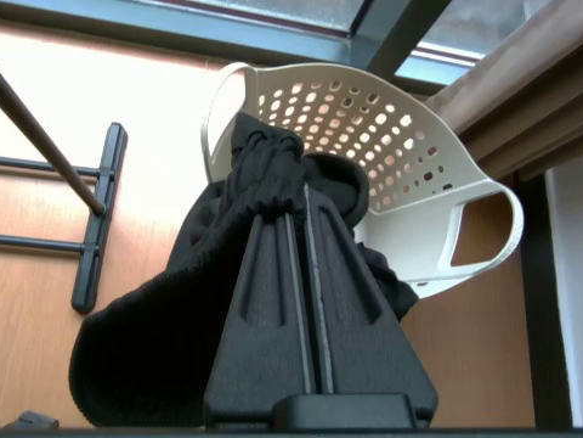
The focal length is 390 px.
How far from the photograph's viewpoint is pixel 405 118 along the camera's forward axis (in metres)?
0.67

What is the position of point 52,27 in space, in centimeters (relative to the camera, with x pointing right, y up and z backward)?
(-56.4, 45.3, -88.7)

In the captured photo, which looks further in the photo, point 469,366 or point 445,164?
point 469,366

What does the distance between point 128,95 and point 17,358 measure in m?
0.59

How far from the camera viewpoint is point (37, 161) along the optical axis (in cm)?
78.3

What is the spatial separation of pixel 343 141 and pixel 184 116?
38.4 centimetres

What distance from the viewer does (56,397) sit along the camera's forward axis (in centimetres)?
68.8

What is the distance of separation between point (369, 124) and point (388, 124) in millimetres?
32

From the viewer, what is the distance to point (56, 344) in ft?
2.33

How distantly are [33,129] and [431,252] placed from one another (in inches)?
22.85

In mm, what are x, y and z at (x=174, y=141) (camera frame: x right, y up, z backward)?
(-267, 174, -875)

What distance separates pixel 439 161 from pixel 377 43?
1.165ft

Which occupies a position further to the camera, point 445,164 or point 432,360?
point 432,360

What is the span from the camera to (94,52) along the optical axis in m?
0.89

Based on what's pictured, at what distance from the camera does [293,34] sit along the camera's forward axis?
985mm

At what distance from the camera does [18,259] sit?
0.73 metres

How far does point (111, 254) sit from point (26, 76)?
1.500 feet

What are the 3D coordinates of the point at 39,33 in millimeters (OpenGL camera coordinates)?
(-589, 434, -875)

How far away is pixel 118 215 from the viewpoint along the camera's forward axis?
0.80 m

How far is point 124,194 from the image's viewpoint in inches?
32.16
